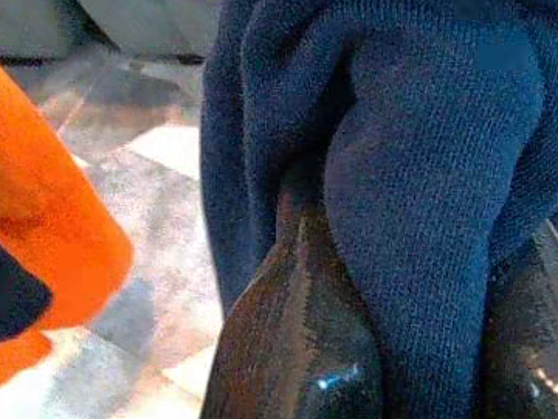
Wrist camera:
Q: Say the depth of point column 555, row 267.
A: 6.6 centimeters or so.
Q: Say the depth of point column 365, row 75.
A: 7.1 centimeters or so.
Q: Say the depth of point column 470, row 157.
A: 6.1 centimeters or so.
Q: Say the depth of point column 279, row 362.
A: 5.8 centimeters or so.
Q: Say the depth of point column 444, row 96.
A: 6.3 centimeters or so.
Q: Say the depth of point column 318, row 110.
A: 8.4 centimeters or so.
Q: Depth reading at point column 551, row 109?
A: 6.6 centimeters, roughly.
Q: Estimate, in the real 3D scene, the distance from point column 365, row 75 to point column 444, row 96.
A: Best guess: 1.2 centimeters.
